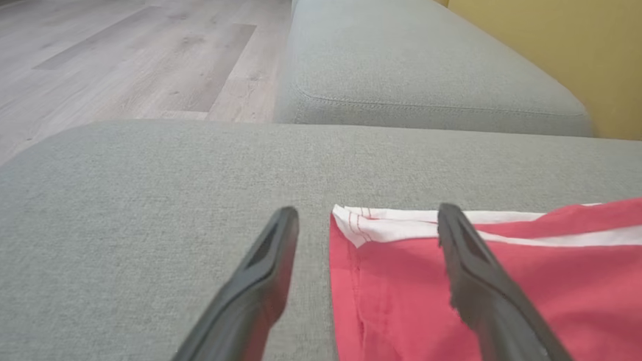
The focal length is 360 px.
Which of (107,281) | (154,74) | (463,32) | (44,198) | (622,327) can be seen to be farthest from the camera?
(154,74)

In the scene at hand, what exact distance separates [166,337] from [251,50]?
1774mm

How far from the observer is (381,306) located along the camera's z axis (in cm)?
18.5

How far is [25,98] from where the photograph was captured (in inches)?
49.20

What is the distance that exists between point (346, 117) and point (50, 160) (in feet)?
1.169

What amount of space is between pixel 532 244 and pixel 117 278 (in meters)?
0.239

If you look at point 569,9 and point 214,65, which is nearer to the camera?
point 569,9

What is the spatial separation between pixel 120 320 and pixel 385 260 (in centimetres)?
14.1

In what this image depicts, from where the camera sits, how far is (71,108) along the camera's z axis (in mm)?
1204

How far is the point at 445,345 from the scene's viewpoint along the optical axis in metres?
0.165

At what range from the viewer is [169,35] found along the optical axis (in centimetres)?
191.6

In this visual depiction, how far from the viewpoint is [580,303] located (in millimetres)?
165

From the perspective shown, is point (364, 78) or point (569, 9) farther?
point (569, 9)

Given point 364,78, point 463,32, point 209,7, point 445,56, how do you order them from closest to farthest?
point 364,78, point 445,56, point 463,32, point 209,7

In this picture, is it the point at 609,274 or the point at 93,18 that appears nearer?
the point at 609,274

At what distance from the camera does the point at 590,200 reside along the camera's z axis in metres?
0.275

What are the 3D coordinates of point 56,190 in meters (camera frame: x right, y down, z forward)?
(-0.197, 0.008, 0.289)

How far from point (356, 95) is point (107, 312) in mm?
440

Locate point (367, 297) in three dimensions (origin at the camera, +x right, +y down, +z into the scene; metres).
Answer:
(0.025, 0.062, 0.190)

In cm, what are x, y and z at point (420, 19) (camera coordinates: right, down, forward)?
(26.7, -43.1, 93.8)

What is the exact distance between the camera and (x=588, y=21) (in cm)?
64.5

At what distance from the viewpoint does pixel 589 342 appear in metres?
0.153

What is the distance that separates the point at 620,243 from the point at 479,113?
40.5cm
